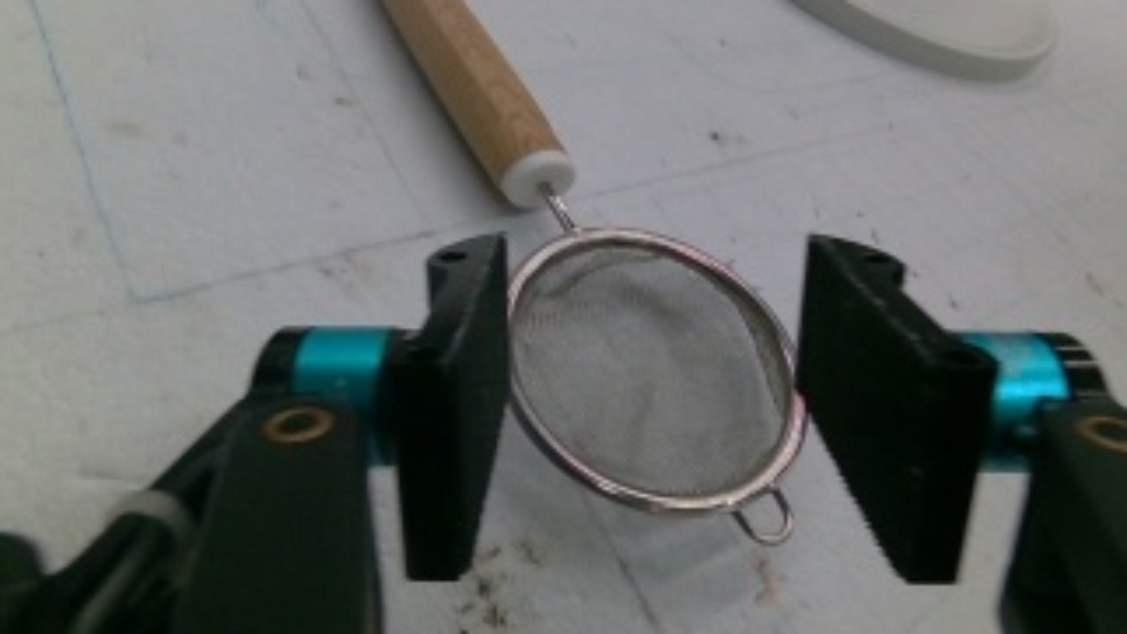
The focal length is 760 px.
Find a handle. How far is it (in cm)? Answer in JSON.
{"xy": [498, 117], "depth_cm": 18.9}
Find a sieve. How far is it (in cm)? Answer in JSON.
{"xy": [659, 408], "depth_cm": 17.4}
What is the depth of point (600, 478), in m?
0.144
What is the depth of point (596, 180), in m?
0.215
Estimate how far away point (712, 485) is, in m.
0.166
